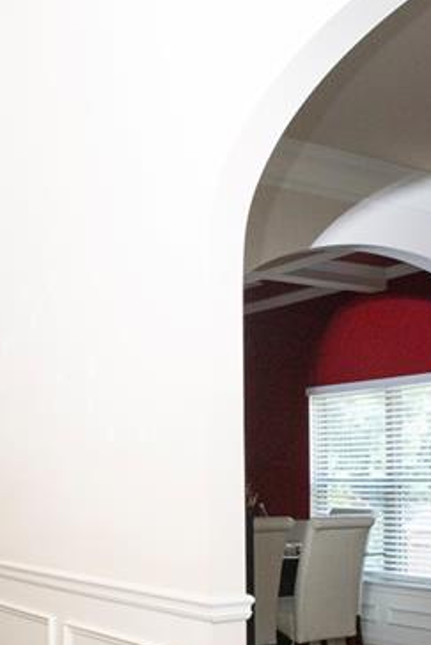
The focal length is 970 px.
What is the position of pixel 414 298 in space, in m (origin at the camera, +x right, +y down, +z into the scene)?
(1.49, -0.16, 7.50)

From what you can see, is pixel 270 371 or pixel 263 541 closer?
pixel 263 541

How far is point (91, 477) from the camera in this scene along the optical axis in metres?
3.39

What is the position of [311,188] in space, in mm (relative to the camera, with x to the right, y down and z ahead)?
(457, -636, 4858)

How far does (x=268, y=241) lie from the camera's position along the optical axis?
4.72 metres

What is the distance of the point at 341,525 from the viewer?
561 cm

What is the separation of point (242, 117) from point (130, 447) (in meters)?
1.10

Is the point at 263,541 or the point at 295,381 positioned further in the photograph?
the point at 295,381

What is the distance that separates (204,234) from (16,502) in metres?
1.66

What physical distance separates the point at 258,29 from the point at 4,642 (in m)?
2.66

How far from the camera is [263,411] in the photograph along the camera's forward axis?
8.49m

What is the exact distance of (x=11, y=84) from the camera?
13.9ft

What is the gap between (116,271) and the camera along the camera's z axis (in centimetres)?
332

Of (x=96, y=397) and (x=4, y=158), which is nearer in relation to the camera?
(x=96, y=397)

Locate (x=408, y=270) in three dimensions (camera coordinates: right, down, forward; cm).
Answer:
(142, -37, 741)

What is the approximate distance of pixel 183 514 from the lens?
9.43 ft

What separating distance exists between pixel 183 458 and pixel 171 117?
106 cm

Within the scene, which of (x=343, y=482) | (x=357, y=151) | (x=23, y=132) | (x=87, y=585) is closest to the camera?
(x=87, y=585)

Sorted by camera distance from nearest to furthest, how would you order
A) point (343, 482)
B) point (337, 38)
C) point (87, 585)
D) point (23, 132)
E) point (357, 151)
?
1. point (337, 38)
2. point (87, 585)
3. point (23, 132)
4. point (357, 151)
5. point (343, 482)

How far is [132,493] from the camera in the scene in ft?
10.3

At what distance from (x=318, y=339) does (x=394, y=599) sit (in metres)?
2.30

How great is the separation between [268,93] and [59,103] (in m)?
1.32

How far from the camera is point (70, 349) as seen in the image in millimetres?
3587
